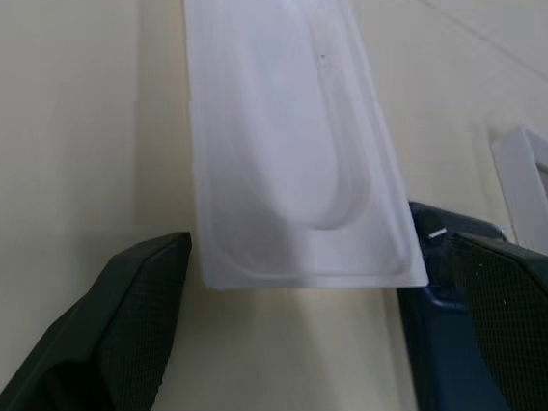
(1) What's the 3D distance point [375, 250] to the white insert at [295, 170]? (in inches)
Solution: I'd say 1.6 inches.
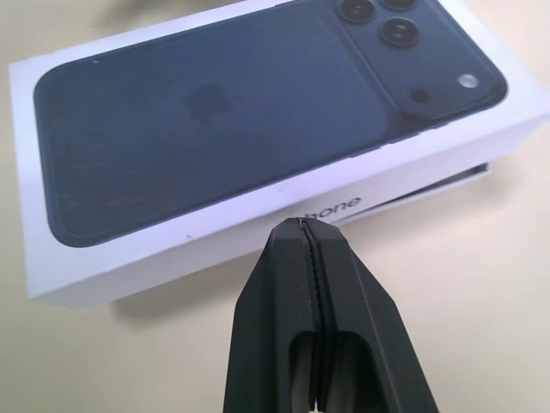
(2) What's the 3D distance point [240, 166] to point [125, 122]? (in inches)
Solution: I'd say 1.6 inches.
